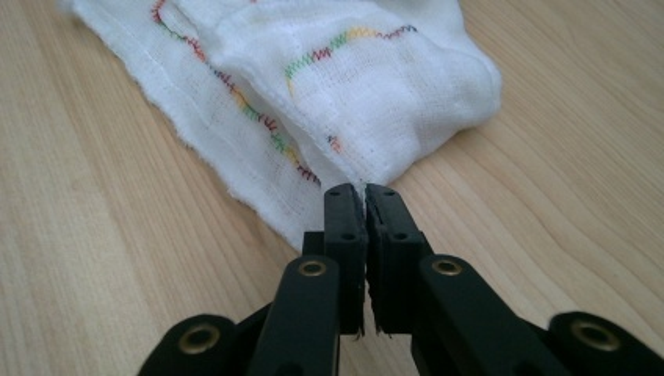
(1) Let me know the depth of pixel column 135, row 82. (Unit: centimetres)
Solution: 13.6 cm
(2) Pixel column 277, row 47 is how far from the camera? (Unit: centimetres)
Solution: 13.9 cm
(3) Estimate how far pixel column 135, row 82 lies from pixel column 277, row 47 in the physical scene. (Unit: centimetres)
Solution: 5.9 cm
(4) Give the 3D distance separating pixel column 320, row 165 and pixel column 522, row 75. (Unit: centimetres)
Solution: 14.3 cm
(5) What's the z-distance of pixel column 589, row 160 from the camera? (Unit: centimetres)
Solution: 16.6 cm
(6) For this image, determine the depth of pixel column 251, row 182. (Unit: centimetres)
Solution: 11.2 cm
